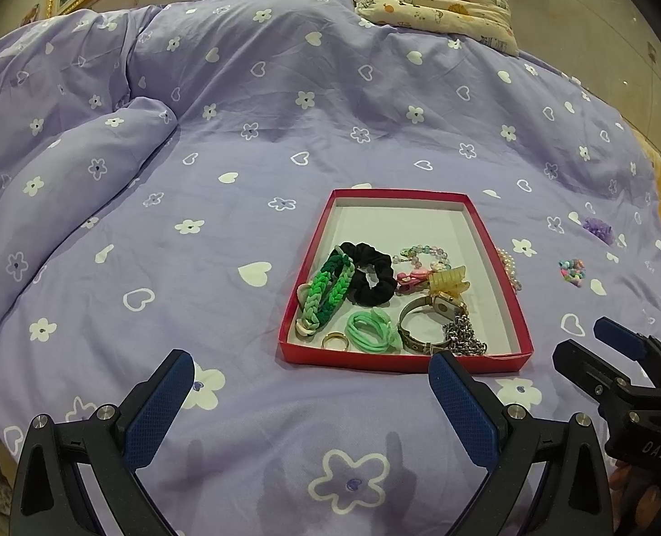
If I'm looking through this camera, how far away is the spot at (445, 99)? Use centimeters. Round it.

The z-distance from the camera to the spot at (445, 99) is 52 cm.

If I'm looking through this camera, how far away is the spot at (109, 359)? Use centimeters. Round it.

The z-distance from the camera to the spot at (109, 359) is 18 cm.

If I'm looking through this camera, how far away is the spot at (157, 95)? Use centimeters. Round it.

The z-distance from the camera to the spot at (157, 95) is 53 cm.

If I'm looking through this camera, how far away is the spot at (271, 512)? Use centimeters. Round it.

The z-distance from the camera to the spot at (271, 512) is 10 cm.

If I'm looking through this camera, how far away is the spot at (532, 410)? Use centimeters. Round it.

The z-distance from the camera to the spot at (532, 410) is 14 cm.

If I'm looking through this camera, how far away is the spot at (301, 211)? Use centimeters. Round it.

The z-distance from the camera to the spot at (301, 211) is 40 cm.

